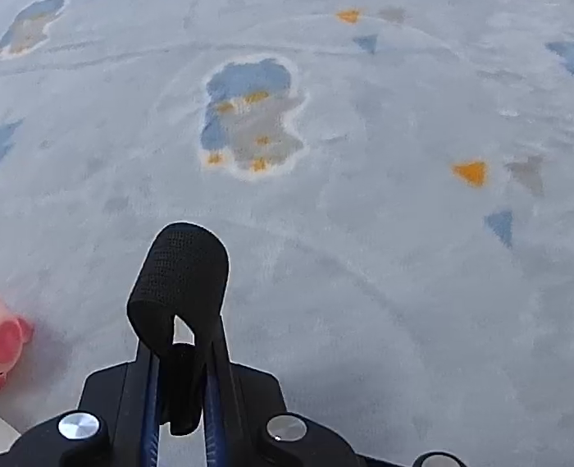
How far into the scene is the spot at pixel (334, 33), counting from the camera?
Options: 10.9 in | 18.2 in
10.9 in
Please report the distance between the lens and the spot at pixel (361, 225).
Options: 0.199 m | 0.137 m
0.199 m
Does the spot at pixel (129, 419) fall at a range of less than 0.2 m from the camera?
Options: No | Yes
Yes
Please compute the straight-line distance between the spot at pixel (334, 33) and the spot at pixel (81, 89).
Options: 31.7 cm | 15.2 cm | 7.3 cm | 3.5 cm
15.2 cm
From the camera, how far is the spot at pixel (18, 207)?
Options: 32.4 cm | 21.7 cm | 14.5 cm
21.7 cm
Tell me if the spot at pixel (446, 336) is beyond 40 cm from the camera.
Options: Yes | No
No
